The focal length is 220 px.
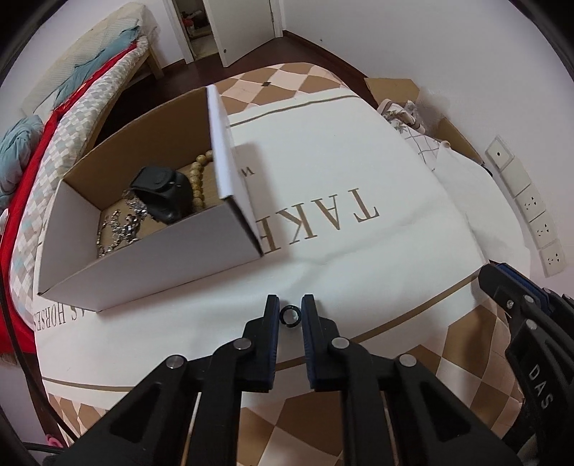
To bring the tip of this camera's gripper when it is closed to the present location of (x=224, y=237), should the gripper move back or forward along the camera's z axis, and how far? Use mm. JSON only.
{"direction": "back", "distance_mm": 22}

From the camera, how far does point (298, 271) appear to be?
0.144 metres

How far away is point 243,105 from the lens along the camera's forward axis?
22.0cm

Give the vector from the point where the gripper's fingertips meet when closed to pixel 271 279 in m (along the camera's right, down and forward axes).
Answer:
(-0.012, -0.011, 0.013)

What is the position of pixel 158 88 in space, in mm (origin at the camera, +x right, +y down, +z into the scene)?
(-1049, -1247, 1211)

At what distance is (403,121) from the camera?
1.723ft

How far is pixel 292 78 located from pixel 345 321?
0.975 ft

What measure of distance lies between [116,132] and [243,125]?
12.9cm

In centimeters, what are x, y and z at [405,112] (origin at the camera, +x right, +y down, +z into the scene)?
(34.9, -39.1, 50.4)

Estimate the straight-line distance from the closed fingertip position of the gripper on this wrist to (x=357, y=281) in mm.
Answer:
46

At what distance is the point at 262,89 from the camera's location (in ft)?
0.762

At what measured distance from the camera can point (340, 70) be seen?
1.015m

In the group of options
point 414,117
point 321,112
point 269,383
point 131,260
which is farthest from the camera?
point 414,117

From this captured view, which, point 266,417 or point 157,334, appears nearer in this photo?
point 266,417

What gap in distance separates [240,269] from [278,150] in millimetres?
112

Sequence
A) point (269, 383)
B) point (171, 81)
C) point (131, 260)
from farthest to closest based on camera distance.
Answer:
1. point (171, 81)
2. point (131, 260)
3. point (269, 383)

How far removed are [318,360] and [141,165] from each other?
0.213 meters

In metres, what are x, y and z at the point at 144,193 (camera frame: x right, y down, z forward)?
(-0.111, -0.039, 0.140)

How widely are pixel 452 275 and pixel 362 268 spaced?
0.245 ft

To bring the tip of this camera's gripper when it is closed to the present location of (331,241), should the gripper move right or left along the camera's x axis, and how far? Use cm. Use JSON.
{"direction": "right", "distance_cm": 3.0}

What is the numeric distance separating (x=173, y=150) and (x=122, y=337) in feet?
0.563

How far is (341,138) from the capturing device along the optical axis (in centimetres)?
18.6

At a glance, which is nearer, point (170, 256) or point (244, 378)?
point (244, 378)

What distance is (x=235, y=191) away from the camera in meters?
0.091

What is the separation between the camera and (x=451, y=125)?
519 millimetres

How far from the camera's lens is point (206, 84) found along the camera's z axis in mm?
1097
